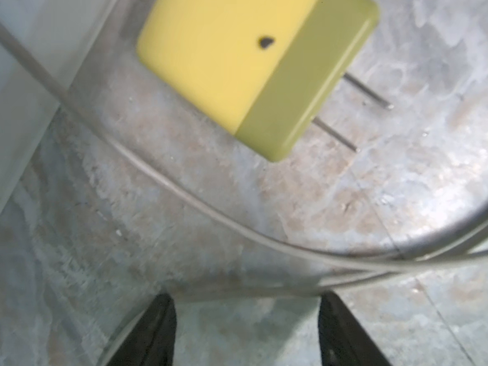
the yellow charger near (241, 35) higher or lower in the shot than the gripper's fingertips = higher
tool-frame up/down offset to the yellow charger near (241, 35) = 8cm up
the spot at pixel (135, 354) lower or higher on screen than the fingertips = lower
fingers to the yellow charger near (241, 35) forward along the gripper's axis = 1cm
